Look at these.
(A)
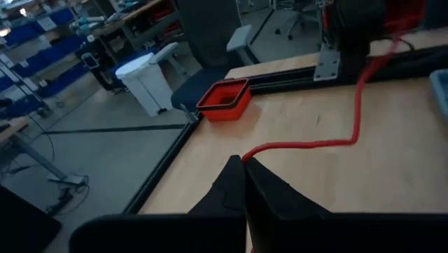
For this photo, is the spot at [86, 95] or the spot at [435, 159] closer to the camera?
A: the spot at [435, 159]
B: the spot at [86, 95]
A
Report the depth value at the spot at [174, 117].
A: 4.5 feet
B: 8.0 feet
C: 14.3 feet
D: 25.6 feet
B
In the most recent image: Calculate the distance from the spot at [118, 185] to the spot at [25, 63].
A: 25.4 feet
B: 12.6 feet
B
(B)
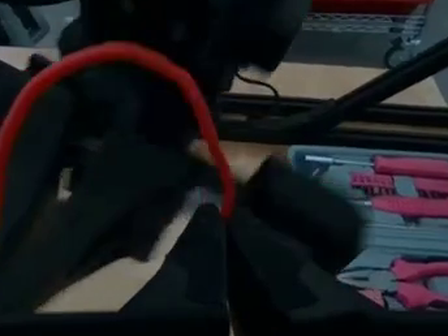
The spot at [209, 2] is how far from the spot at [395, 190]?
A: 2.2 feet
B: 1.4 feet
B
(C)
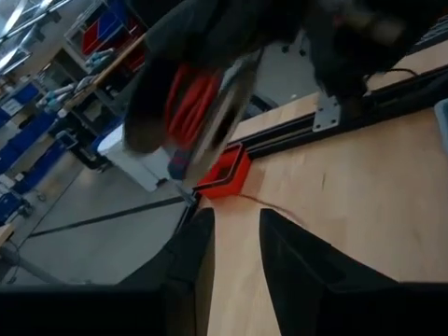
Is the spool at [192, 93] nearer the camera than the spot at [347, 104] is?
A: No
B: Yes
B
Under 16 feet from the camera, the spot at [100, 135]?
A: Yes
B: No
A
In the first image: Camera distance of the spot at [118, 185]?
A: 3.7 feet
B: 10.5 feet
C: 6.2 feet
C
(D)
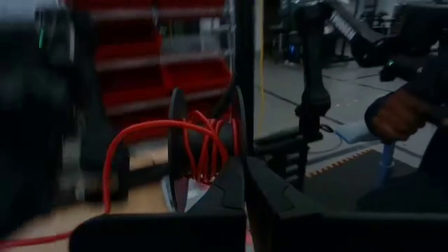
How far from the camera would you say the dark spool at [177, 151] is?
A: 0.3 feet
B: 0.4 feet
B
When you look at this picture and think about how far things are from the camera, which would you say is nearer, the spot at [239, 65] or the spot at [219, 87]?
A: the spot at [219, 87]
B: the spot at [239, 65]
B
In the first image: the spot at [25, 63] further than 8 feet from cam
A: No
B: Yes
B
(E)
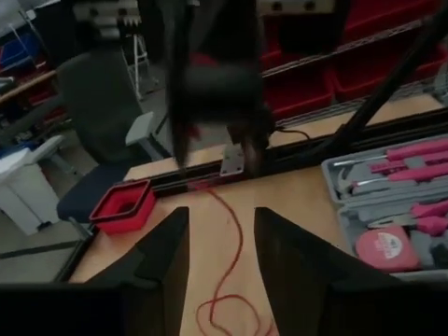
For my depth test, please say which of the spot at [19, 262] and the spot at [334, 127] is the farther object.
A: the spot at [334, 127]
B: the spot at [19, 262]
B
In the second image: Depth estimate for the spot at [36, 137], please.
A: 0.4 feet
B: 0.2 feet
A
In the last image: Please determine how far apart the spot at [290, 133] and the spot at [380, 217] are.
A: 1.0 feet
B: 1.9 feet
A
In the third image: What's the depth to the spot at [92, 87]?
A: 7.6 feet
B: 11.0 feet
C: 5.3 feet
B
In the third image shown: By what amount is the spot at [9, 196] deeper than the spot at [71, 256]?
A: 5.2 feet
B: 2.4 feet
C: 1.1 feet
A
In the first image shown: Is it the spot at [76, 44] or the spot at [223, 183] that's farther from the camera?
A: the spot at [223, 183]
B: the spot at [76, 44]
B
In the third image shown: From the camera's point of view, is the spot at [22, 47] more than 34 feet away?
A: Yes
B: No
B
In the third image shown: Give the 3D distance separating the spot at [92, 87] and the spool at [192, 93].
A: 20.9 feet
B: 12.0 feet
B
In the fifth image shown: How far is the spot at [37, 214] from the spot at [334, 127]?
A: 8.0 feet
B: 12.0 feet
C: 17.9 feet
A
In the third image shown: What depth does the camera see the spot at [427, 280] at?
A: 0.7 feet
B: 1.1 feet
B
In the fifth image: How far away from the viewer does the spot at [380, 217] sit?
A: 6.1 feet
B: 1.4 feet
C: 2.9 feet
B
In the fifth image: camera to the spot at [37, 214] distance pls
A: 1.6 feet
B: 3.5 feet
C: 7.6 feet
C
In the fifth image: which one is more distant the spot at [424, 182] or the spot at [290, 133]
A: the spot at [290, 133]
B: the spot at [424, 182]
A
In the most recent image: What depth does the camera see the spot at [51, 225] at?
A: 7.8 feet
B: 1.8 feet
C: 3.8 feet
A
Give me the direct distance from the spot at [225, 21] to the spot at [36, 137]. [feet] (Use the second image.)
0.2 feet.
